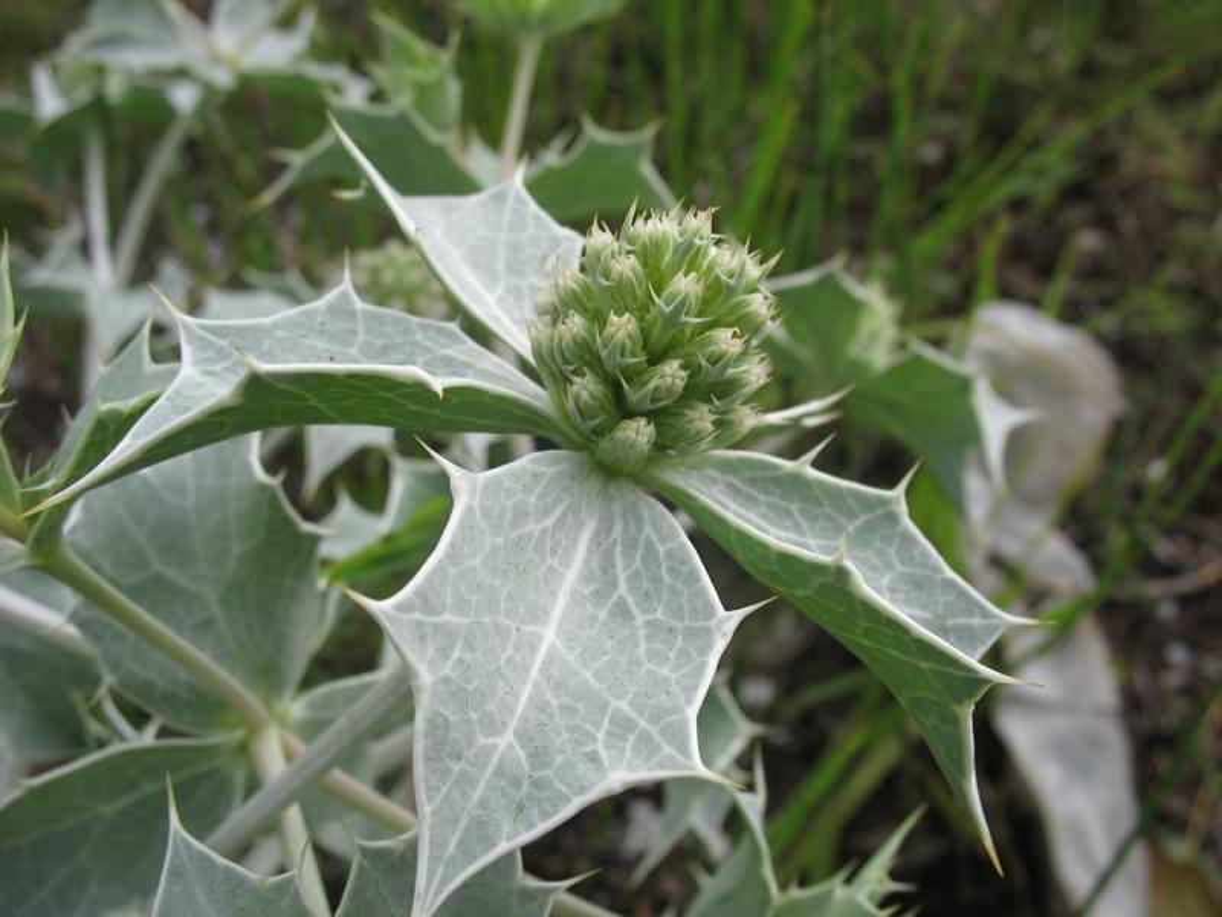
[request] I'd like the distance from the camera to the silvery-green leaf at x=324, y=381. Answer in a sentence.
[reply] I'd say 11.6 centimetres.
